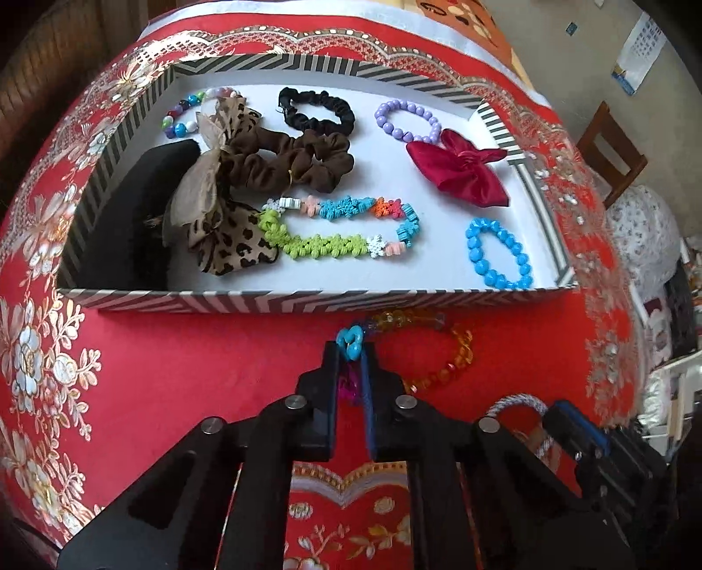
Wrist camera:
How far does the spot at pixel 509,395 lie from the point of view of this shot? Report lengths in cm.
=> 15
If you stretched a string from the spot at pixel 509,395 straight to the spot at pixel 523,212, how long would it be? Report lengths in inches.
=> 6
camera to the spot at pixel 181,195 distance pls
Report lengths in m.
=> 0.11
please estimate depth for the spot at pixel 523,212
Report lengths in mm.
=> 200
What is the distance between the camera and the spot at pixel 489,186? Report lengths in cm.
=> 17
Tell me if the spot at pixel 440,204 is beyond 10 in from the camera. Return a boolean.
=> False
